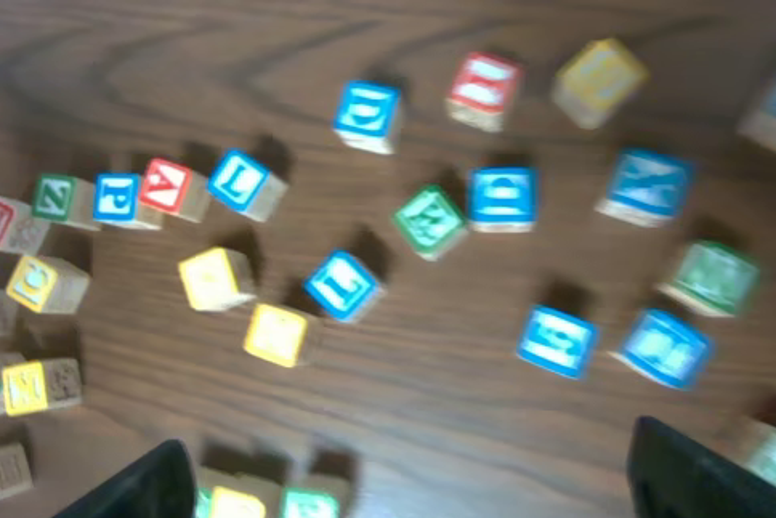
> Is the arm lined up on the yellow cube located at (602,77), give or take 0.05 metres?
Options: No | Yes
No
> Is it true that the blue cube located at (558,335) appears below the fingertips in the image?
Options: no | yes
no
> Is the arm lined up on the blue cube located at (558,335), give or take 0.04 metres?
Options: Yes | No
No
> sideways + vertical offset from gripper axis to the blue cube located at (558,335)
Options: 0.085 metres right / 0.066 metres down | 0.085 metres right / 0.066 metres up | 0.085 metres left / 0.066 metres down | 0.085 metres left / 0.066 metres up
0.085 metres right / 0.066 metres down
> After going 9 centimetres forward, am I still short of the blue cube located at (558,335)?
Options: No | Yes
Yes
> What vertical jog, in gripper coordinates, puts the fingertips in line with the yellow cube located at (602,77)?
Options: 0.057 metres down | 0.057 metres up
0.057 metres up
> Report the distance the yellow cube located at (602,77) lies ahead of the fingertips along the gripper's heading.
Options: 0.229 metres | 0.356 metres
0.229 metres
